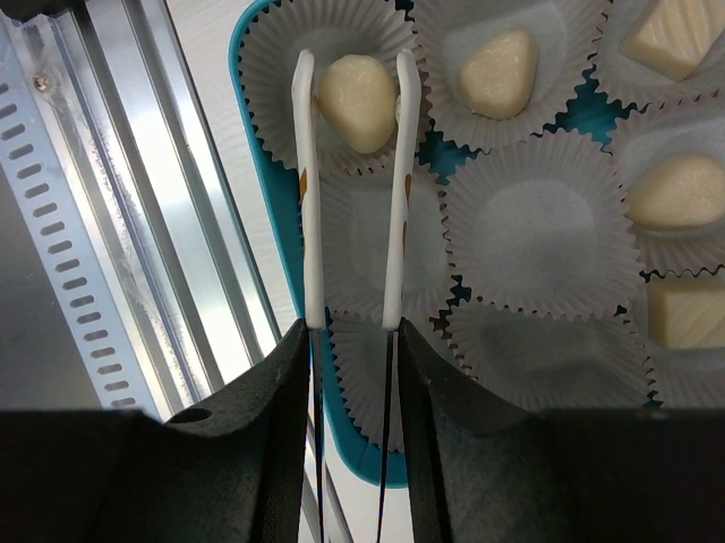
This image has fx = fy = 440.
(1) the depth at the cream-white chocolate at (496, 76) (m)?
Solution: About 0.164 m from the camera.
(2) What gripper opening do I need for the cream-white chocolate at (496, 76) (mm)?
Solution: 28 mm or so.
